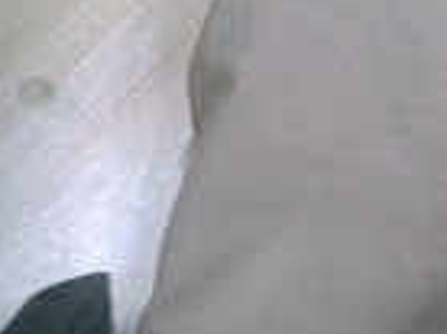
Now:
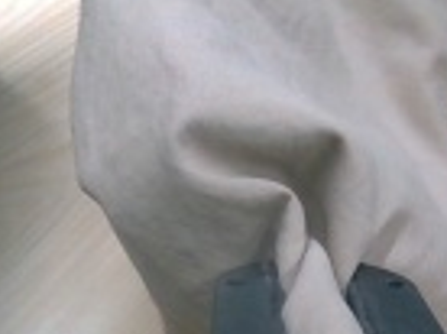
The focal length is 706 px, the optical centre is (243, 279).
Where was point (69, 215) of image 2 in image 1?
out of view
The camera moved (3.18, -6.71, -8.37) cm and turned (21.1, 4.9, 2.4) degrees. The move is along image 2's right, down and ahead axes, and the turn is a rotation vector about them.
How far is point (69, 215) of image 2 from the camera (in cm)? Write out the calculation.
In image 1: out of view, so can't triangulate
Estimated depth ≈ 31.4 cm
